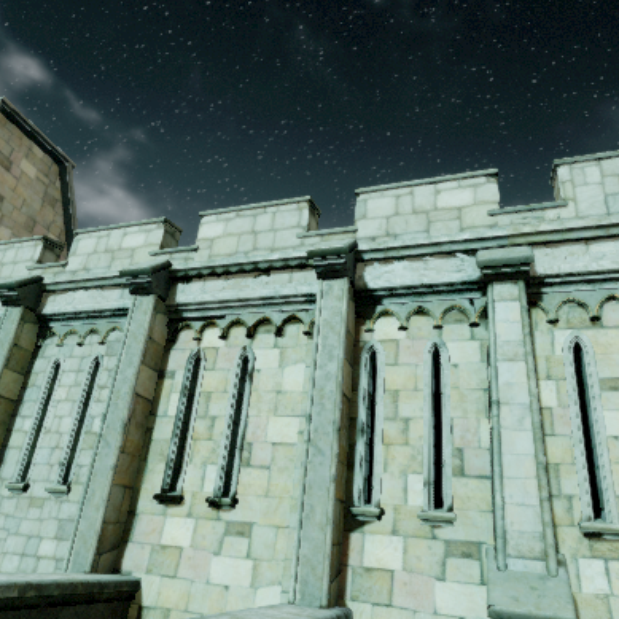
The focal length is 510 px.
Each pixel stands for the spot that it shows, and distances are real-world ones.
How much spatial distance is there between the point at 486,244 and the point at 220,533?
5.96 metres

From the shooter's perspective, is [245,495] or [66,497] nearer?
[245,495]

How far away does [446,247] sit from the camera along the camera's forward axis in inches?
317

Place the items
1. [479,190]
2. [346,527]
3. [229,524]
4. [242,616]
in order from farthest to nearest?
[479,190]
[229,524]
[346,527]
[242,616]

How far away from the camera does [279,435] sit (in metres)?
7.94

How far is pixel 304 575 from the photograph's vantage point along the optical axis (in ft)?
20.9

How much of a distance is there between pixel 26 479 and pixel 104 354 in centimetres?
259

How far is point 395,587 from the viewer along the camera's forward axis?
21.2 feet

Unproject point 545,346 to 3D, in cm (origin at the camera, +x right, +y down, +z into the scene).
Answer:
(334, 53, 721)

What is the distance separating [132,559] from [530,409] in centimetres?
628

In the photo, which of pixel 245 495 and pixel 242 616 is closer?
pixel 242 616

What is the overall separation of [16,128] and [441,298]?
16.7 metres

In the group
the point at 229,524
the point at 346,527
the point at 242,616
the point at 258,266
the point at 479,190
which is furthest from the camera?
the point at 258,266

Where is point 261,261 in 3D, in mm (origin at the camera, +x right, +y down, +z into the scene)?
(-846, -838, 9090)

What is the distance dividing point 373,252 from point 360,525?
4.21 meters

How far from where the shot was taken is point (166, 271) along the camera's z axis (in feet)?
31.6

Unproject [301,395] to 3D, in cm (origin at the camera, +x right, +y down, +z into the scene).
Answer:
(-12, 138, 811)

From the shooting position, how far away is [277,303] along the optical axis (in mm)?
8854

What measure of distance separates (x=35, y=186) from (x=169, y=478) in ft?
47.1

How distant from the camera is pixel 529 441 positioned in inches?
253

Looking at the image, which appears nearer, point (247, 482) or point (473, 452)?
point (473, 452)

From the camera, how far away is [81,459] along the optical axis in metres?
8.93

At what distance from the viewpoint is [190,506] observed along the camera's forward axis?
790 centimetres
